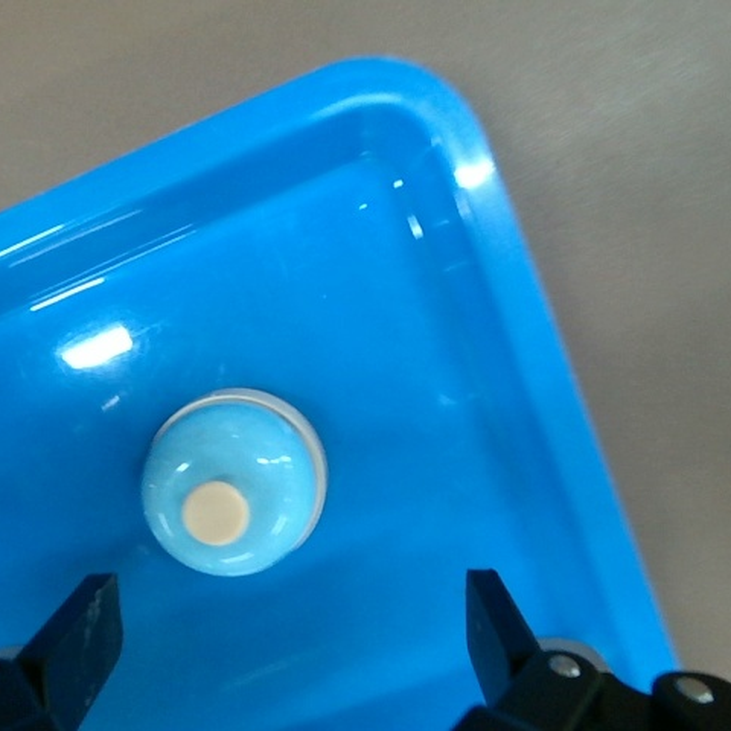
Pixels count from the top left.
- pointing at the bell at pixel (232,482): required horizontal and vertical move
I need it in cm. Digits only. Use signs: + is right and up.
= -2.0, +2.2
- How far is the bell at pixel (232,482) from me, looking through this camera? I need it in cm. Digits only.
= 18.3
